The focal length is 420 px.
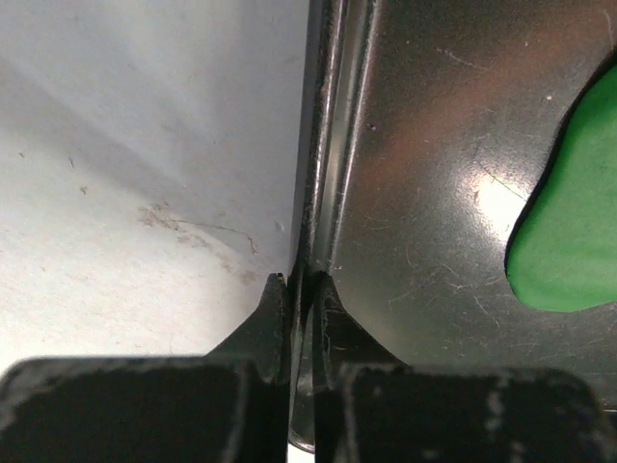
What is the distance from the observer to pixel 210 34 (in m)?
0.101

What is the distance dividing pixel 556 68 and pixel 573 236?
0.062 meters

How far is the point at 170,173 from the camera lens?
12.8 centimetres

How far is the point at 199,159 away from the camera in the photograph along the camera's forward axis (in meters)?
0.125

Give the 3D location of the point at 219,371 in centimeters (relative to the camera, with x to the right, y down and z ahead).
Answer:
(-0.7, 1.1, 3.4)

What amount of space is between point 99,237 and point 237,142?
6.6 cm

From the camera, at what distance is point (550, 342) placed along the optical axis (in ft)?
0.616

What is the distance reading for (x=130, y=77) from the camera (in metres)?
0.109

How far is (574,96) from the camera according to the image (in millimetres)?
112

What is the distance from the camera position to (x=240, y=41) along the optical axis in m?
0.102

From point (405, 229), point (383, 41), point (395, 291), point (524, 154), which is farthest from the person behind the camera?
point (395, 291)

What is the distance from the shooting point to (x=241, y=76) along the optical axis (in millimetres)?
108

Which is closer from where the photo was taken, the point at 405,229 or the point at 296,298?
the point at 296,298

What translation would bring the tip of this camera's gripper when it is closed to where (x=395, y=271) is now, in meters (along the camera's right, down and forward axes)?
(0.035, -0.003, 0.009)

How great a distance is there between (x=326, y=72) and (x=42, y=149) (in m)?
0.087

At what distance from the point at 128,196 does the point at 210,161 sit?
3.2 cm

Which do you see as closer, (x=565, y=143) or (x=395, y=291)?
(x=565, y=143)

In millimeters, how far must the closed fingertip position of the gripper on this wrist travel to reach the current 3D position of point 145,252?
59

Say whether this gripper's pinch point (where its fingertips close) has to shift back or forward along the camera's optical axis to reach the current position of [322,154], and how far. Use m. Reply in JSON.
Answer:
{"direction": "back", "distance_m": 0.025}

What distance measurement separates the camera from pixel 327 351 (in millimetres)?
82

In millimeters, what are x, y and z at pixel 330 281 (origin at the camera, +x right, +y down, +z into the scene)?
(7, 16, 136)

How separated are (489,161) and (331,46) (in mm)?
59

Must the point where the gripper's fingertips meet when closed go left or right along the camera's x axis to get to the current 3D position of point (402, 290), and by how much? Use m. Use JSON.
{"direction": "right", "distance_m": 0.039}

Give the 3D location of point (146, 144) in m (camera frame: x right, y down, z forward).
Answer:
(-0.048, -0.026, 0.122)

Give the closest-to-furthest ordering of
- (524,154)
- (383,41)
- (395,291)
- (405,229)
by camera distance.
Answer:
(383,41)
(524,154)
(405,229)
(395,291)

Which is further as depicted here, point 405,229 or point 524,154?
point 405,229

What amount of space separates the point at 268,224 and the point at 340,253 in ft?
0.095
